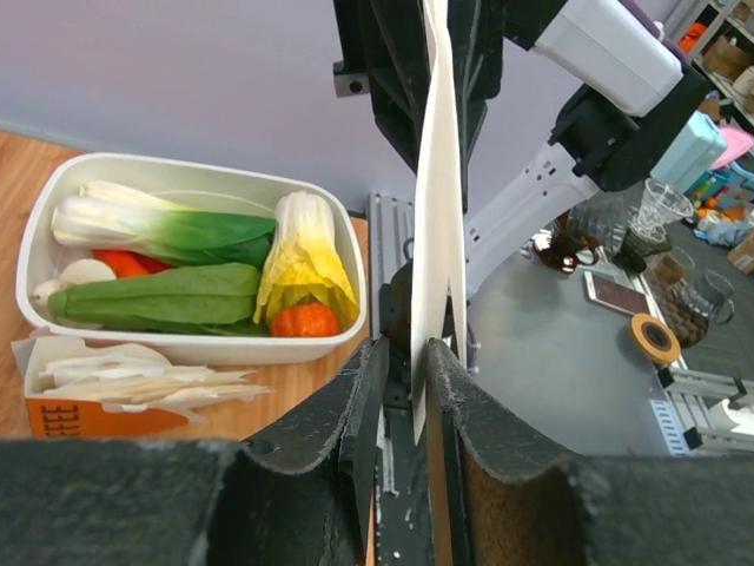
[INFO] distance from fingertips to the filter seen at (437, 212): 4 centimeters
